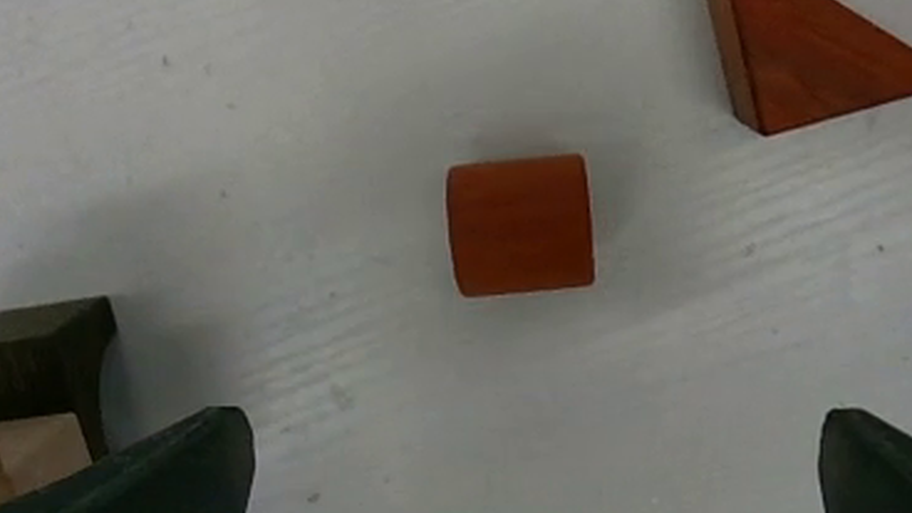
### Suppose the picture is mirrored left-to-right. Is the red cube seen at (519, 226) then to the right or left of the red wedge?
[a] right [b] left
[a] right

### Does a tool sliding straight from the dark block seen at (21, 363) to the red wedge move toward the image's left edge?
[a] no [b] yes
[a] no

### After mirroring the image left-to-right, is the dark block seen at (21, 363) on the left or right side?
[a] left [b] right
[b] right

